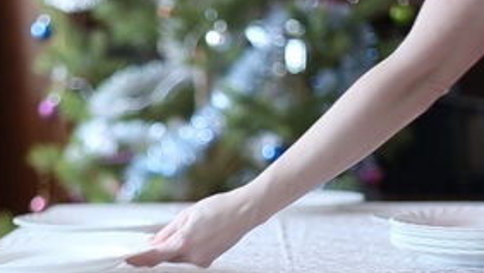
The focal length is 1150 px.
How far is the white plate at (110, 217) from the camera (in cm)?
197.4
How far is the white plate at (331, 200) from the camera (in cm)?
210.5
